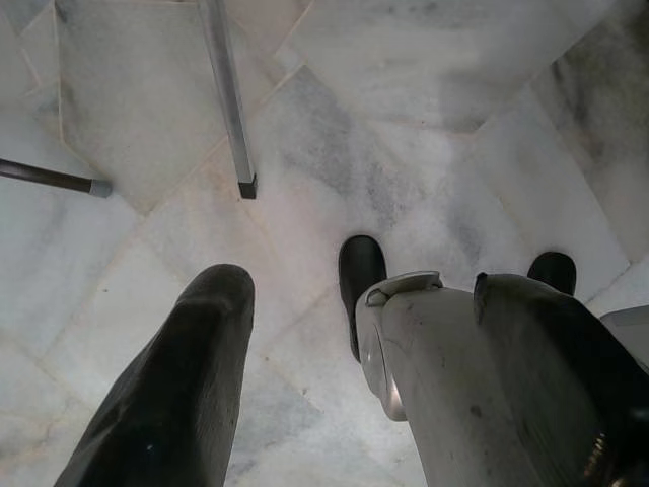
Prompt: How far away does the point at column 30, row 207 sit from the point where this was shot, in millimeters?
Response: approx. 631 mm

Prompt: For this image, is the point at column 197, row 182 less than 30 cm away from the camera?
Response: no

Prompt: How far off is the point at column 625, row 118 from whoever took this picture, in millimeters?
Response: approx. 611 mm

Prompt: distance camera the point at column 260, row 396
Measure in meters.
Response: approx. 0.650 m

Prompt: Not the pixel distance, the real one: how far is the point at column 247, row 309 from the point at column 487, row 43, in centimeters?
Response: approx. 65.2 cm

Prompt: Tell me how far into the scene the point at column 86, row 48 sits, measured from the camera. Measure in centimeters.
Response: approx. 60.8 cm

